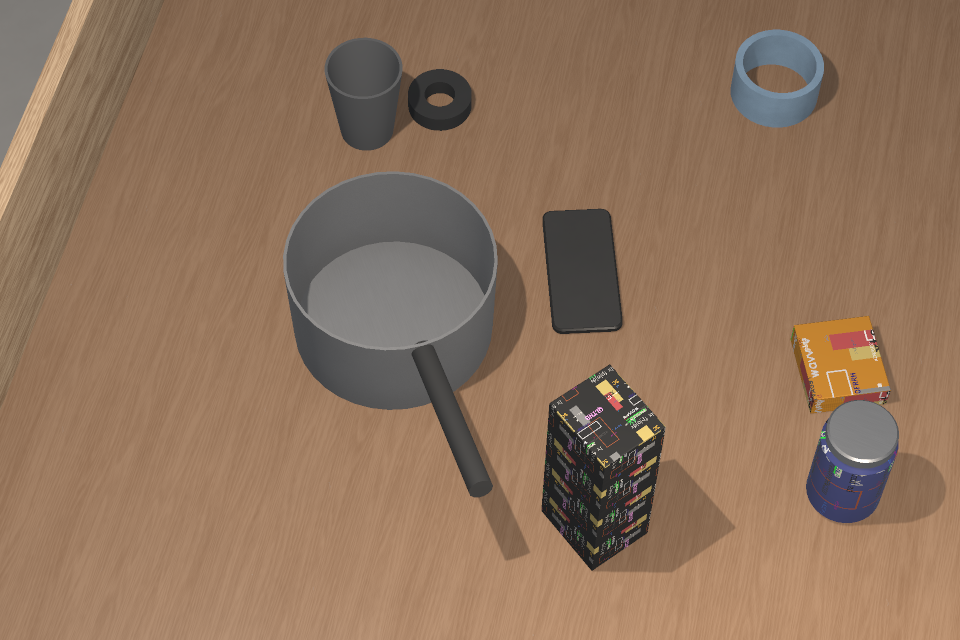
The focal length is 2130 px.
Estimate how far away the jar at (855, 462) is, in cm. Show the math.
Physical span: about 6.7 cm
Edge pixels: (816, 449), (889, 473)
Span in pixels = sqrt((889 - 816)^2 + (473 - 449)^2) = 77 px
Depth = focal length * physical span / span in pixels = 2130 * 6.7 / 77 = 185.3 cm
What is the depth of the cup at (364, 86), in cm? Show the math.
Physical span: about 11.6 cm
Edge pixels: (364, 38), (364, 150)
Span in pixels = 150 - 38 = 112 px
Depth = focal length * physical span / span in pixels = 2130 * 11.6 / 112 = 220.6 cm
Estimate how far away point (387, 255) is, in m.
2.12
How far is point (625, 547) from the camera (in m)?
1.95
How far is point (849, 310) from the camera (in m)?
2.09
